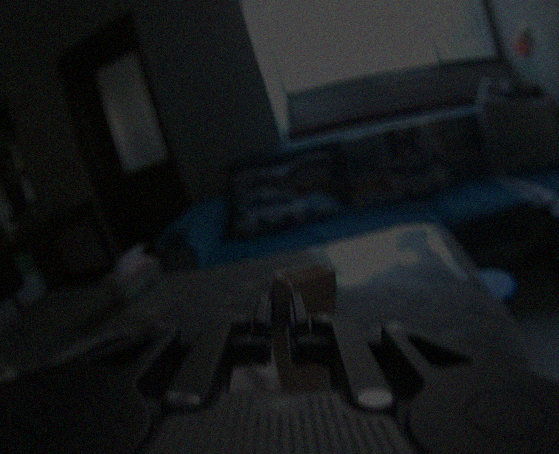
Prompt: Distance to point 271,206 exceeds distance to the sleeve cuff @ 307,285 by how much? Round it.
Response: 1.6 m

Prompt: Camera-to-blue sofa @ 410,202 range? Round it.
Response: 1.5 m

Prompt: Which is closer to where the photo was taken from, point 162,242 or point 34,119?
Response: point 162,242

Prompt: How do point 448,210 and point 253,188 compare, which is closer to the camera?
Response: point 448,210

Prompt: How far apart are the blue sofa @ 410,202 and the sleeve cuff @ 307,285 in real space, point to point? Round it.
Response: 1.5 m

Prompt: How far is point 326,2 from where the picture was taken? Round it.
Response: 2.3 m

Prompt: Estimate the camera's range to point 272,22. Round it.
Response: 2.4 m

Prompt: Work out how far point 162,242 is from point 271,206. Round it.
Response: 0.6 m

